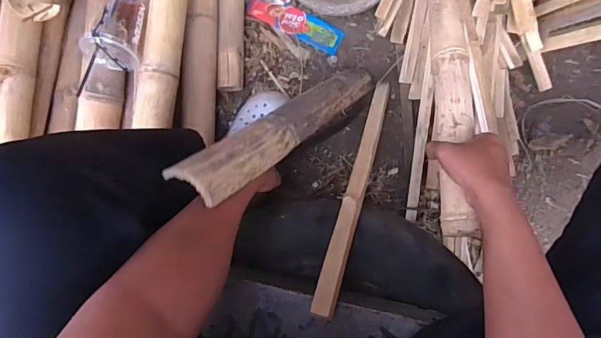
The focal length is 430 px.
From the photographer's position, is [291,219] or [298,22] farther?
[298,22]

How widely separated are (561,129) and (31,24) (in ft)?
3.093

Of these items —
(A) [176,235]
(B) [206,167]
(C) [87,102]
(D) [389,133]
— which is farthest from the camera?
(D) [389,133]

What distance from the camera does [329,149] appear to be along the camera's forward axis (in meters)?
0.847

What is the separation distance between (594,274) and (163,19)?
0.704 metres

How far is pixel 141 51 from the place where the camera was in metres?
0.721

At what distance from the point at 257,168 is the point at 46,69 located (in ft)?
1.690

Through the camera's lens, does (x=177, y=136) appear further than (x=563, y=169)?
No

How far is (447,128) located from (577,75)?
40.0 cm

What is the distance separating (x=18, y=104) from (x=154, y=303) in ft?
1.828

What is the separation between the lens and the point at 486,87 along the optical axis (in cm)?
75.0

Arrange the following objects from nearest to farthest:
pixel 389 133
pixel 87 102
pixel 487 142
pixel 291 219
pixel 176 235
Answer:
pixel 176 235 → pixel 487 142 → pixel 291 219 → pixel 87 102 → pixel 389 133

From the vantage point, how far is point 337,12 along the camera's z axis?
31.46 inches

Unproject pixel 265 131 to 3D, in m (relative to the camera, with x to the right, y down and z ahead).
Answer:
(-0.045, -0.048, 0.550)

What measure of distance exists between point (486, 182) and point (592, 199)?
21.9 cm

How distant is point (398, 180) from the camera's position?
82.7cm

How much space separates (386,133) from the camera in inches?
33.16

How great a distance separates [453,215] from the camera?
523mm

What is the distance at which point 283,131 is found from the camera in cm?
57.2

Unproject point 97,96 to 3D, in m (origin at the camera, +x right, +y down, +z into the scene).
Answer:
(-0.349, -0.125, 0.735)

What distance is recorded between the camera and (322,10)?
0.804 m

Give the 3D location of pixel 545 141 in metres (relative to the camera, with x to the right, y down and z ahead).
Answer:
(0.451, -0.051, 0.786)
